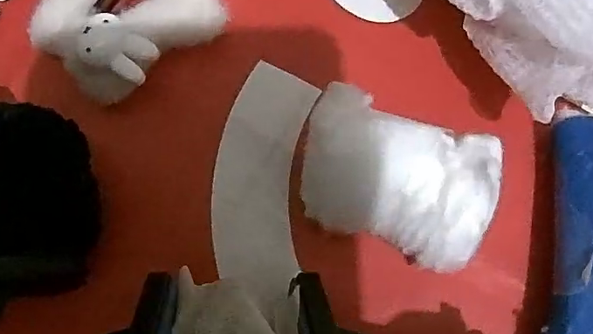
If you crop this photo a little at a time from the top edge, which of the red liner or the cotton wad gets cut off first? -> The red liner
In a top-to-bottom list of what's in the photo, would the red liner be placed after the cotton wad? -> No
Would shoving the cotton wad leftward bring it closer to the middle of the picture? -> Yes
